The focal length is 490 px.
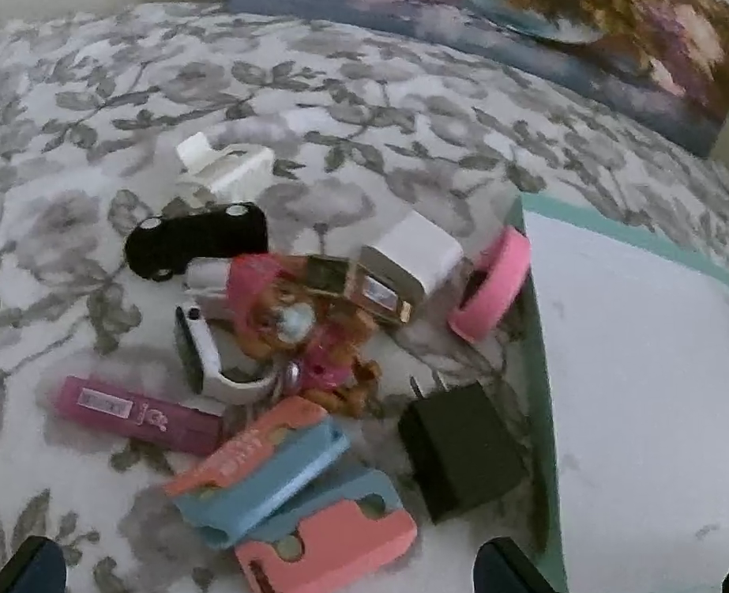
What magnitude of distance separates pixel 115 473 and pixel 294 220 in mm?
171

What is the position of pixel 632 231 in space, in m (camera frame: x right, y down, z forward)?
(0.190, -0.055, 0.305)

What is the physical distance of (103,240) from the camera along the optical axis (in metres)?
0.25

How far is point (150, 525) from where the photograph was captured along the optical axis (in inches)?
6.70

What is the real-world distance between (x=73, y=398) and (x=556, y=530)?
222mm

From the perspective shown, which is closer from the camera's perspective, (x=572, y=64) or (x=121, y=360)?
(x=121, y=360)

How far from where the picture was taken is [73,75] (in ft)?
1.18

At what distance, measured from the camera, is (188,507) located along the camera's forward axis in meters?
0.16

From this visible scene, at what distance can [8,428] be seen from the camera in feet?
0.58

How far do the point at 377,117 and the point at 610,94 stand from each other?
12.55 inches

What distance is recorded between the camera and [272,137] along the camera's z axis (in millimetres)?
322

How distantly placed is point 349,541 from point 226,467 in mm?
56

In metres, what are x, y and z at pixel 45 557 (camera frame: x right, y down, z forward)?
(-0.066, 0.053, 0.075)

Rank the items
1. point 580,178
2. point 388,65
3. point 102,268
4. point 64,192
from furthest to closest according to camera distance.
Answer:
point 388,65
point 580,178
point 64,192
point 102,268

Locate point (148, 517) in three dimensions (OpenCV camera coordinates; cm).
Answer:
(-8.9, 9.1, 17.2)

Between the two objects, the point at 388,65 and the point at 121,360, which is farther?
the point at 388,65

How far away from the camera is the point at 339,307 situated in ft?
0.64

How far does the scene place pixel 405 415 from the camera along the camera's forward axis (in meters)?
0.21

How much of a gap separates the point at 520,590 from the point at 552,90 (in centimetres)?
51.1

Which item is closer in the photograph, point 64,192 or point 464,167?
point 64,192

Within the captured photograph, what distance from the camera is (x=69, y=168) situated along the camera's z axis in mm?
280

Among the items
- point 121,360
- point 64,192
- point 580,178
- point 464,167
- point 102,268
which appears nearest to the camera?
point 121,360
